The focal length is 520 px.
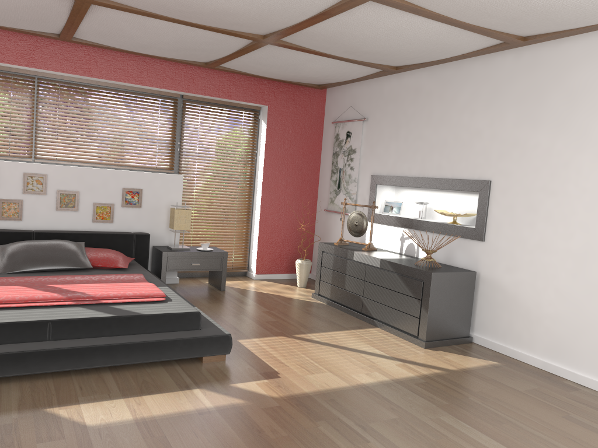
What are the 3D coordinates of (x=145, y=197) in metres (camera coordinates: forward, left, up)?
(5.48, 1.62, 0.28)

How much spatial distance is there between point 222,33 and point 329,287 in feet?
8.70

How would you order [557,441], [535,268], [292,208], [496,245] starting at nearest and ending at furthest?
[557,441] → [535,268] → [496,245] → [292,208]

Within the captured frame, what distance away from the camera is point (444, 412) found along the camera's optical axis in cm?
293

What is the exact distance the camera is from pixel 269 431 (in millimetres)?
2542

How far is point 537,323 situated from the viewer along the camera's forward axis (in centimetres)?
388

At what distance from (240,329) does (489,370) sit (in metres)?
1.91

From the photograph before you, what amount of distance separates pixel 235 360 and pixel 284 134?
11.4 feet

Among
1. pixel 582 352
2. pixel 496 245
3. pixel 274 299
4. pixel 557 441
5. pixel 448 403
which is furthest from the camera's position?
pixel 274 299

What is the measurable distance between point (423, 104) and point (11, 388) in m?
4.09

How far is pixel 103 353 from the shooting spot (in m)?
3.04

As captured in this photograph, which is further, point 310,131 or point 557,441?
point 310,131

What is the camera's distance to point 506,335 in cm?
411

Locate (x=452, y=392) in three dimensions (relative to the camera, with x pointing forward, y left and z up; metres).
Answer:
(3.24, -0.96, -1.05)

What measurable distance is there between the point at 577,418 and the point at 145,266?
159 inches

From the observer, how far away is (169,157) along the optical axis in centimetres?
589

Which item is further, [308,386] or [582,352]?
[582,352]

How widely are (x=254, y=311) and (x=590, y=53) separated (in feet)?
11.1

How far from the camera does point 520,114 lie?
160 inches

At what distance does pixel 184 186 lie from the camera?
6016 millimetres

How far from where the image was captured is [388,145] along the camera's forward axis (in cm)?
546

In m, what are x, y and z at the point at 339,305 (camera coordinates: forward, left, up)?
(5.12, -0.40, -0.81)

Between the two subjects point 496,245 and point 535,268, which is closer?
point 535,268
